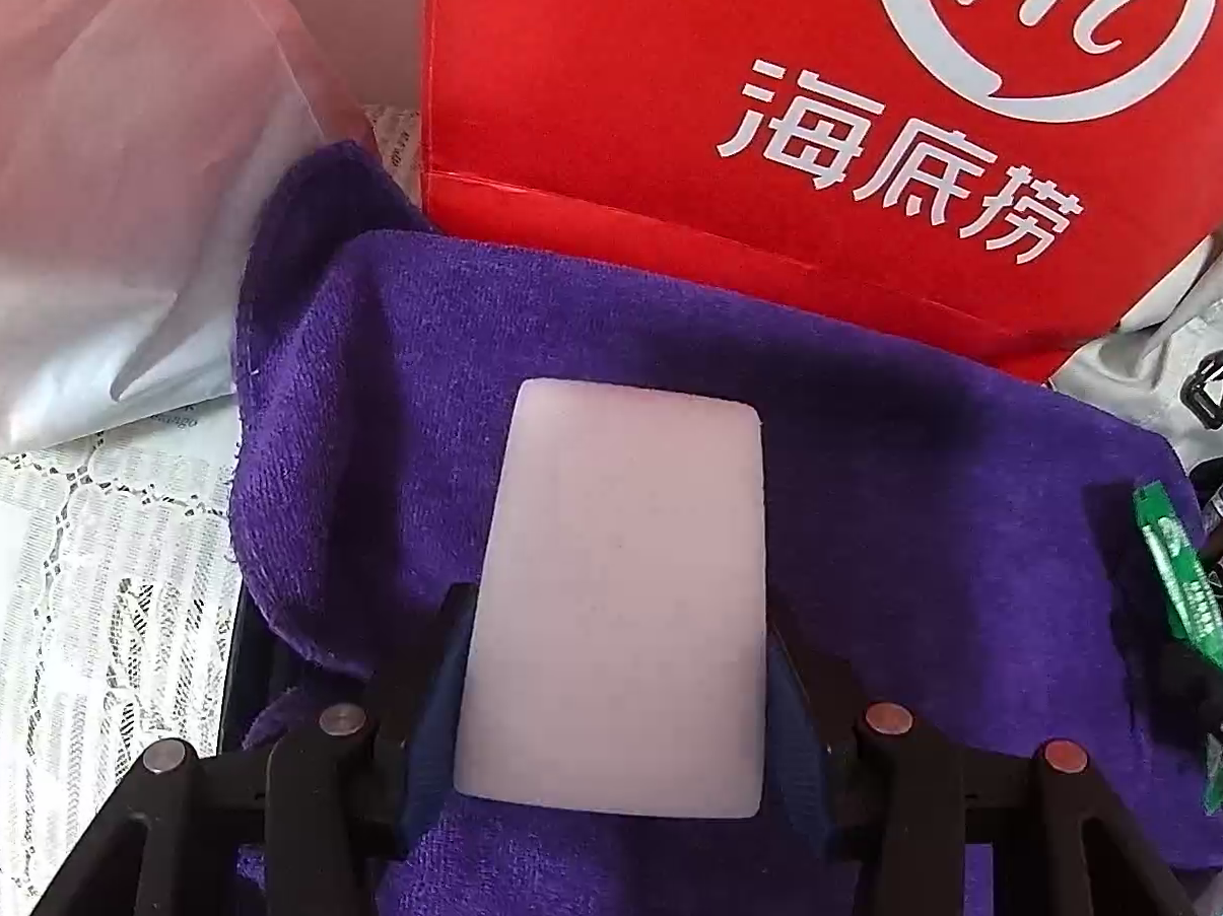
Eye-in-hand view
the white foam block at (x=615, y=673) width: 52 mm
